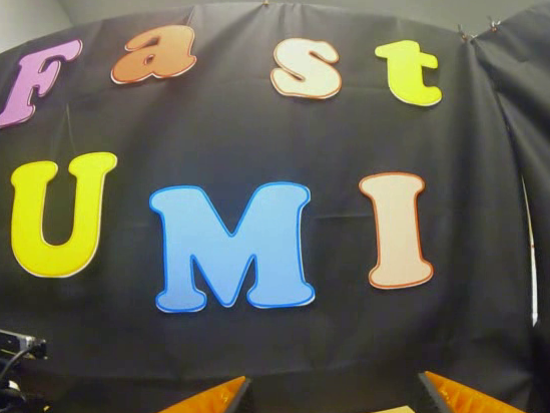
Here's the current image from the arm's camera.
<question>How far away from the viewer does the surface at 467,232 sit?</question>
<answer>Roughly 70.8 centimeters.</answer>
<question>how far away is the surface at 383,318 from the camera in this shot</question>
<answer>Roughly 66.4 centimeters.</answer>
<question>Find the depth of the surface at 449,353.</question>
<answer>Roughly 65.1 centimeters.</answer>
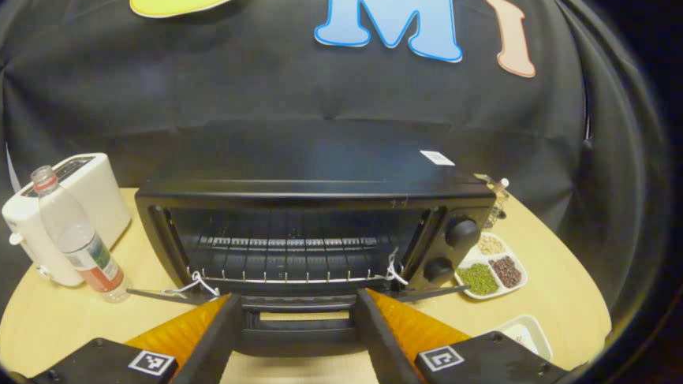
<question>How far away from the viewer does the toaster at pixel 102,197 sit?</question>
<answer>Roughly 18.1 centimeters.</answer>
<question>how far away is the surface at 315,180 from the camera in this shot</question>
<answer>Roughly 14.2 centimeters.</answer>
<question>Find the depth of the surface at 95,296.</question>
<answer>Roughly 14.0 centimeters.</answer>
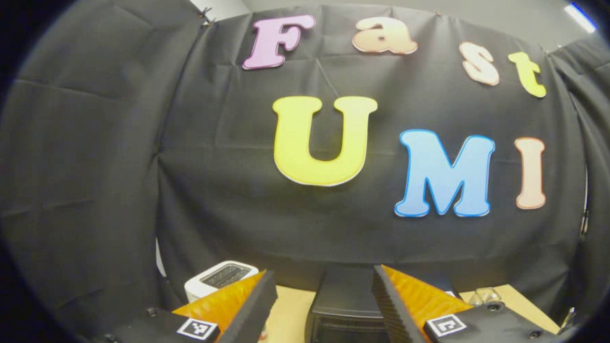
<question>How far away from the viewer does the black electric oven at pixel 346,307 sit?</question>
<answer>Roughly 23.4 centimeters.</answer>
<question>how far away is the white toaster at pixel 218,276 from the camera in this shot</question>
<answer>Roughly 33.0 centimeters.</answer>
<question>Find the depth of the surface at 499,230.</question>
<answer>Roughly 33.7 centimeters.</answer>
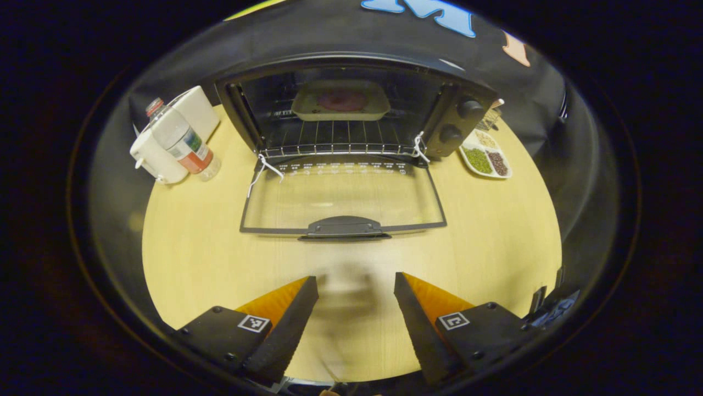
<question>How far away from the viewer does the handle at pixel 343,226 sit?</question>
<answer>Roughly 20.0 centimeters.</answer>
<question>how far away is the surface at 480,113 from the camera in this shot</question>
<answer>Roughly 14.2 centimeters.</answer>
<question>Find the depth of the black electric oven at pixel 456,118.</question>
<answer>Roughly 16.8 centimeters.</answer>
